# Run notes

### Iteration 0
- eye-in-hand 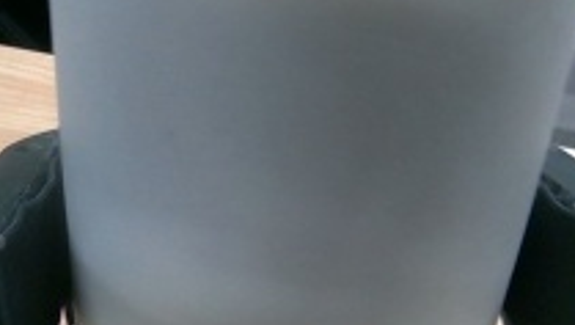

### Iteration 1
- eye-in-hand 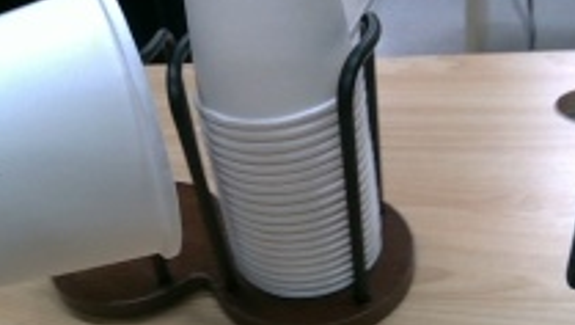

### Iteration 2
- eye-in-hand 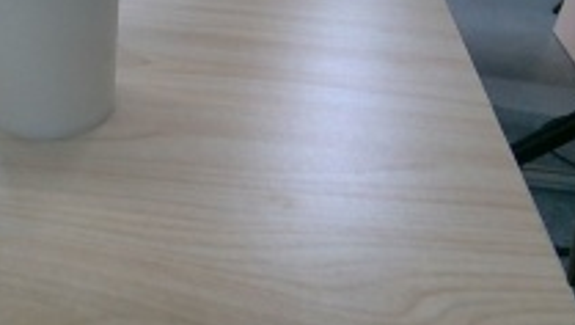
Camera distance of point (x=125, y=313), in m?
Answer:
Around 0.174 m
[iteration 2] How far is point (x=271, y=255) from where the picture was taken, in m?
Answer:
Around 0.200 m
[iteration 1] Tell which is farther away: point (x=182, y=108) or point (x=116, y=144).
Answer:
Point (x=182, y=108)
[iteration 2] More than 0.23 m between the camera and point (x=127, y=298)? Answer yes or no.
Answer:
No
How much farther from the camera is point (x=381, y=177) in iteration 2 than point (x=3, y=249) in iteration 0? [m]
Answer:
0.177 m
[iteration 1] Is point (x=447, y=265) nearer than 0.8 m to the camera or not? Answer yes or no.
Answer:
Yes
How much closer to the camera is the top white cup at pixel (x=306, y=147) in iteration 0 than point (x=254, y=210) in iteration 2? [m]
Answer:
0.163 m
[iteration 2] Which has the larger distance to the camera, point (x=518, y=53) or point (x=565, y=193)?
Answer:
Point (x=518, y=53)
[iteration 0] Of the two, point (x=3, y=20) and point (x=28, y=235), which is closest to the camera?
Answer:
Point (x=28, y=235)
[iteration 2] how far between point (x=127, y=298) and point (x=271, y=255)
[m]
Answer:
Around 0.049 m
